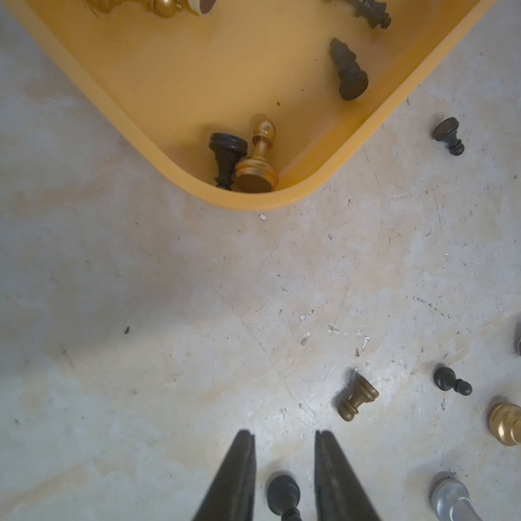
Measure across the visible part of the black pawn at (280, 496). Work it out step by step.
Real size ~ 2.0 cm
Edges: (266, 497), (300, 496)
Apparent size = sqrt((300 - 266)**2 + (497 - 496)**2) = 34 px
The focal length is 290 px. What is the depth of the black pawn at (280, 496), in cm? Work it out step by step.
Distance from the camera = focal length * real size / apparent size = 290 * 2.0 / 34 = 17.1 cm
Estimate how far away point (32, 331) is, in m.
0.151
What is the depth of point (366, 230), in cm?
19.3
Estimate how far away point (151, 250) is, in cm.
16.3
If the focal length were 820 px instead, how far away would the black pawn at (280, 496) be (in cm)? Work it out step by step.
Distance from the camera = focal length * real size / apparent size = 820 * 2.0 / 34 = 48.2 cm
